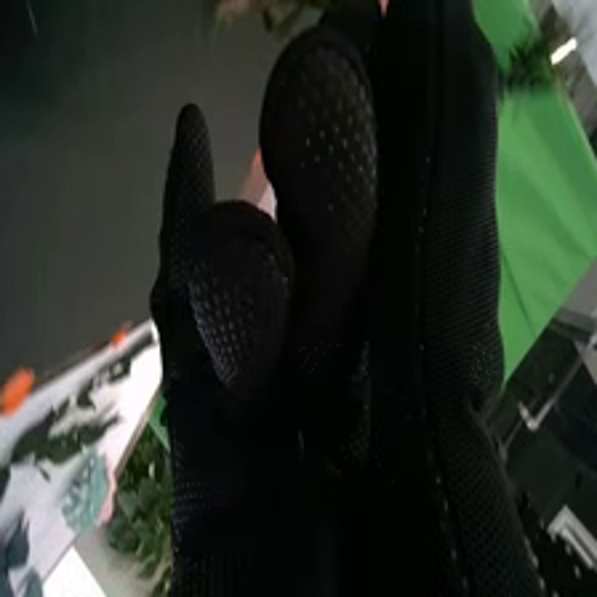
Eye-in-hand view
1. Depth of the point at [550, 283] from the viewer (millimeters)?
1272
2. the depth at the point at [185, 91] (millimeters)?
157
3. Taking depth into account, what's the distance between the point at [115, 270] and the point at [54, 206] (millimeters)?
65
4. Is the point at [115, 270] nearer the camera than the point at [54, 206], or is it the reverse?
point at [54, 206]
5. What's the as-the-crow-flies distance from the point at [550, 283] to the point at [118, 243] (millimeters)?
1605
